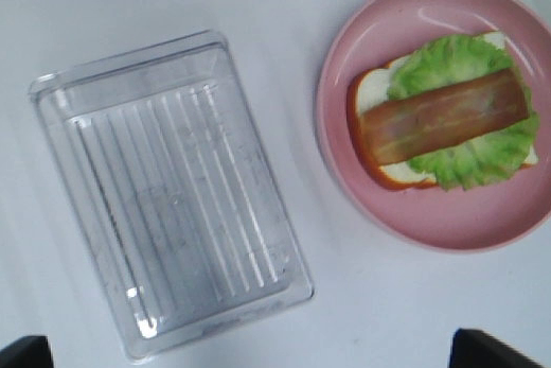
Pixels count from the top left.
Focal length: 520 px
The sandwich measures 0.139 m across.
The plate at (479, 217) and the lettuce at (486, 159) are 0.046 m apart.
